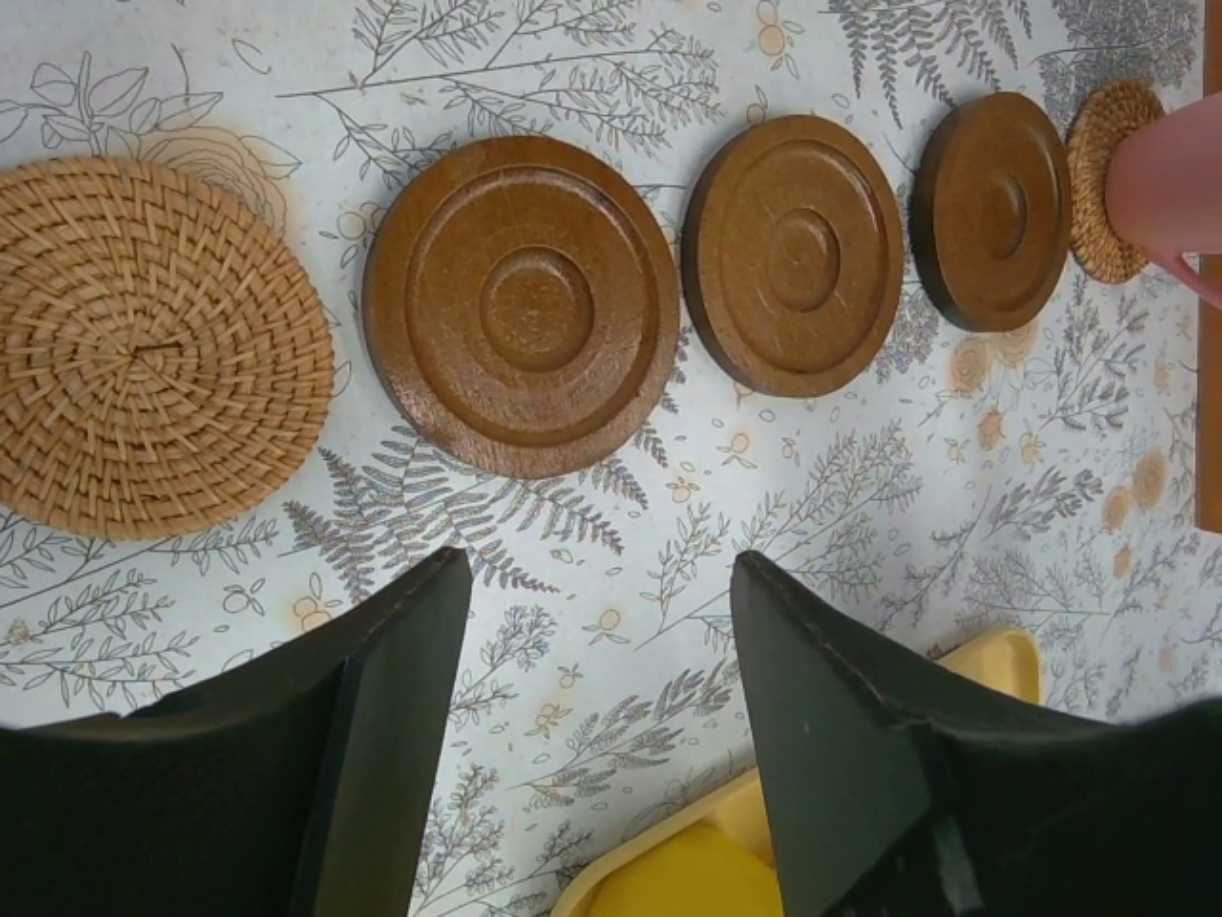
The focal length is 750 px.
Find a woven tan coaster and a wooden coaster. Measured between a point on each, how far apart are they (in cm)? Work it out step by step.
Woven tan coaster: pixel (167, 358), depth ≈ 19.5 cm
Wooden coaster: pixel (524, 287), depth ≈ 24.3 cm
Difference in the image plane ≈ 9.4 cm
Depth difference = 24.3 − 19.5 = 4.8 cm
Total distance = √(difference in the image plane² + depth difference²) = √(9.4² + 4.8²) = 10.6 cm
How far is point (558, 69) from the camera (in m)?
0.24
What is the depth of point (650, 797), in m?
0.30
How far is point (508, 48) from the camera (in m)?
0.23
